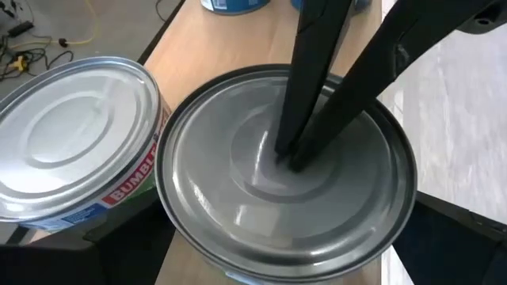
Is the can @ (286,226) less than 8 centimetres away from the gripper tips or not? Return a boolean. true
